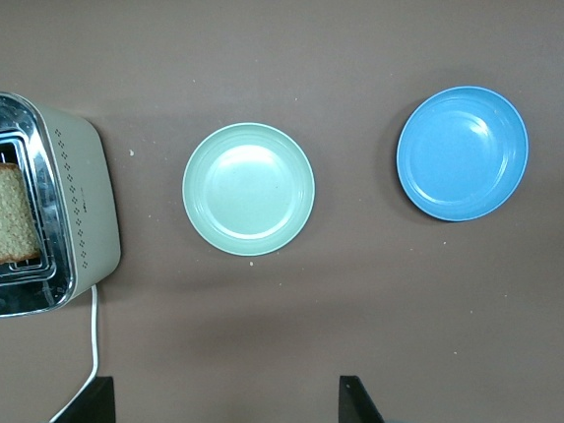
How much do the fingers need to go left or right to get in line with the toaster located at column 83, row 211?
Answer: Left 20.1 centimeters.
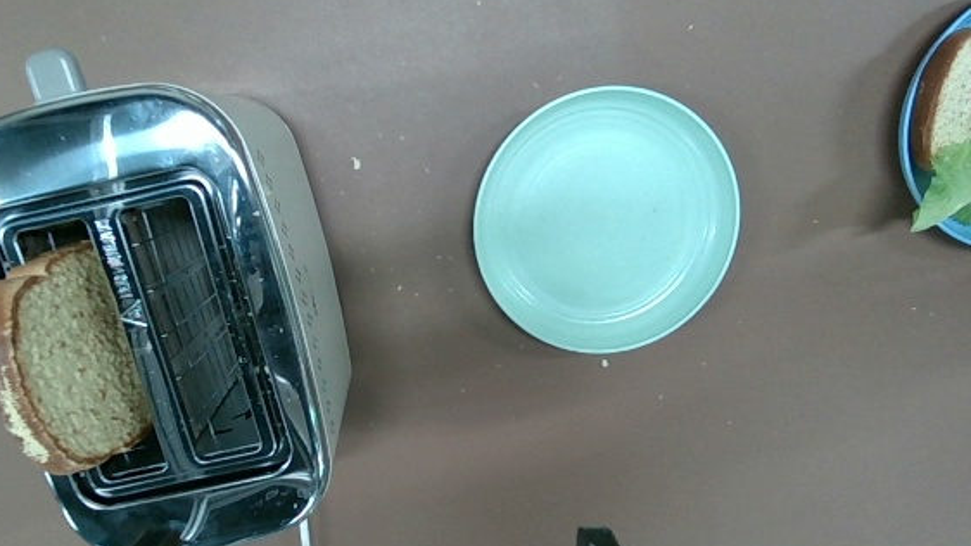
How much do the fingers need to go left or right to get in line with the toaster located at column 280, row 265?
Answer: Left 6.2 centimeters.
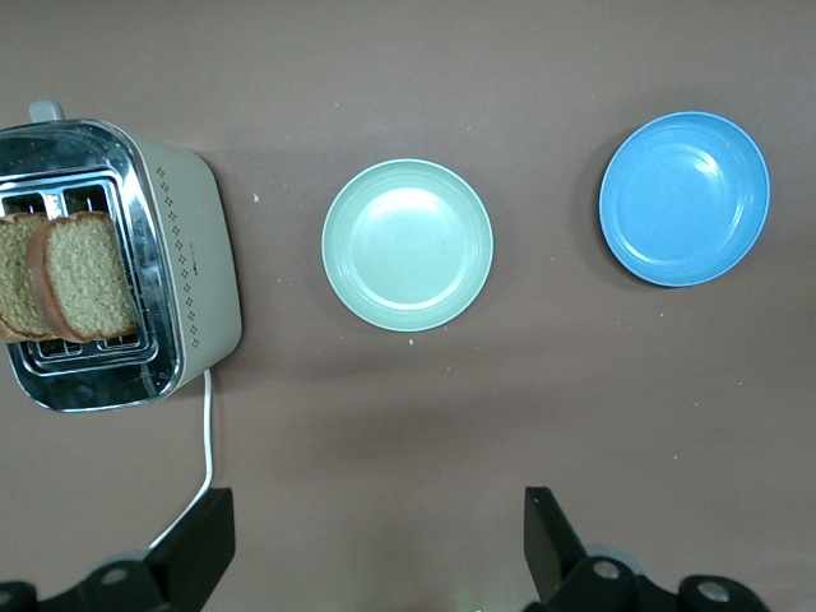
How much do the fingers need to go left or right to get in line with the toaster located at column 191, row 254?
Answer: Left 20.3 centimeters.
